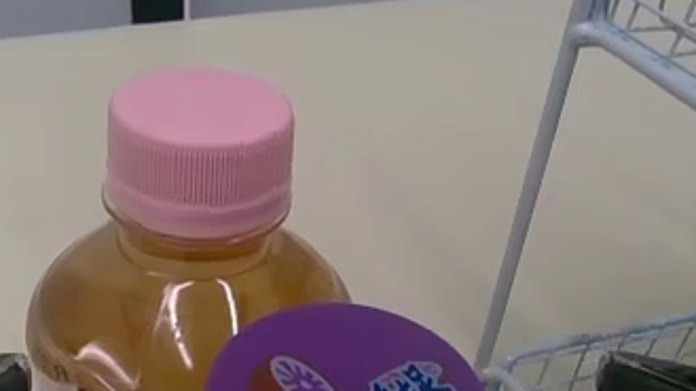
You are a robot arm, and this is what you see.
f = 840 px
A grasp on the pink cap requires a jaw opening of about 2.8 centimetres.
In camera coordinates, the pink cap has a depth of 12.4 centimetres.
